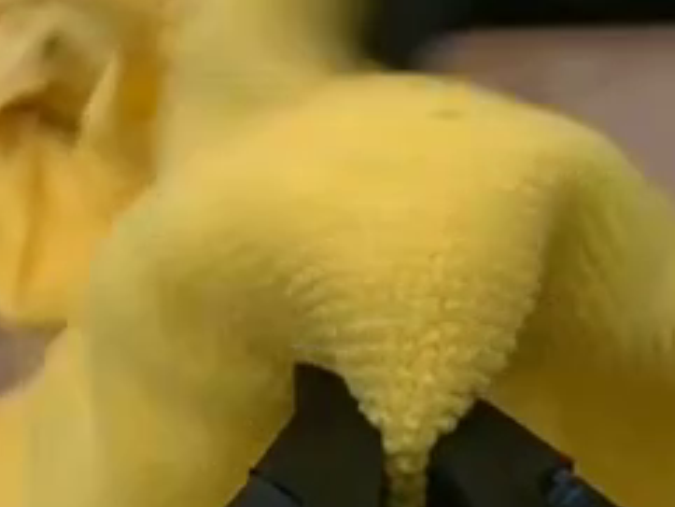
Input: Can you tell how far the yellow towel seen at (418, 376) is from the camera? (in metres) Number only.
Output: 0.087
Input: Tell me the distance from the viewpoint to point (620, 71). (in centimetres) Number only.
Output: 53.9
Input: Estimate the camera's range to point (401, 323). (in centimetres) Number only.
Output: 8.9
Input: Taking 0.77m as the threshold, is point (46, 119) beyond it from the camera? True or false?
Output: False.
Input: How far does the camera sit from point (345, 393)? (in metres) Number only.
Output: 0.095
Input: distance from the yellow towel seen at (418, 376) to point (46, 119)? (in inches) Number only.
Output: 12.7
